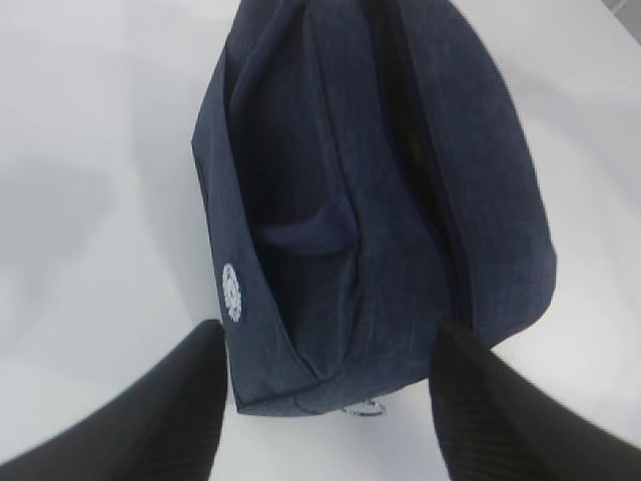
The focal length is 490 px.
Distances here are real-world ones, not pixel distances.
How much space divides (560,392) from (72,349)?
359mm

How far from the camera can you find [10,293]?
29.3cm

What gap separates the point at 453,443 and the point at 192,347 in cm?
5.7

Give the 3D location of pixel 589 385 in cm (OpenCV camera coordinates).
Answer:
(22.3, 13.4, 41.3)

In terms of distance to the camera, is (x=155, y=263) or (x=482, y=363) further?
(x=155, y=263)

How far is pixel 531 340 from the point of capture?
0.413 metres

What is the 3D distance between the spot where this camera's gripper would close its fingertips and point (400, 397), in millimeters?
245

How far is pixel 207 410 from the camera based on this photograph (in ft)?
0.332

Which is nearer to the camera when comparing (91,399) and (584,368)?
(91,399)

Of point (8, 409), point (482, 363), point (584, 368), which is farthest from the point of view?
point (584, 368)

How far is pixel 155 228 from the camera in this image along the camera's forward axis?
33.8 centimetres

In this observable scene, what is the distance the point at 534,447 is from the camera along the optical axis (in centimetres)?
6.8

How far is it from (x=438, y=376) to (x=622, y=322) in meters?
0.425

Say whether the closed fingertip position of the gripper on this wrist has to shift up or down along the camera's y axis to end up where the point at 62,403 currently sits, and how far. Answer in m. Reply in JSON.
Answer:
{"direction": "down", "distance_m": 0.066}

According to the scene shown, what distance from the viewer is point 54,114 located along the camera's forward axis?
0.345 metres

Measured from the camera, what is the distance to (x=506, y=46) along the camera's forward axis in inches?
22.19

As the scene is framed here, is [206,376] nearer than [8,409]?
Yes

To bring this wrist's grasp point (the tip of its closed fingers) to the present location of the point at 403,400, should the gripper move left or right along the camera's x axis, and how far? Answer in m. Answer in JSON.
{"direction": "right", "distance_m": 0.055}

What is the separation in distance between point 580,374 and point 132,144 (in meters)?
0.400

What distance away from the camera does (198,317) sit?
1.066 feet

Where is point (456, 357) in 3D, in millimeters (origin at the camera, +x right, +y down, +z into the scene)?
(27, 26, 98)

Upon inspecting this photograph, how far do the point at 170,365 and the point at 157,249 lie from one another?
0.831 feet

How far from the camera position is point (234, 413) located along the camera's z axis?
30.5 cm

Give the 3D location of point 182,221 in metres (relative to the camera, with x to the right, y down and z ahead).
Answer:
(-0.097, -0.002, 0.347)

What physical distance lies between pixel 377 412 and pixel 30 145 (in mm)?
291

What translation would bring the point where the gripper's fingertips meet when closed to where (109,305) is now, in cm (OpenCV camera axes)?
(-13.5, 1.5, 19.0)

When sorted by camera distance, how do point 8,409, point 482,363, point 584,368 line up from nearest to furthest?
point 482,363 → point 8,409 → point 584,368
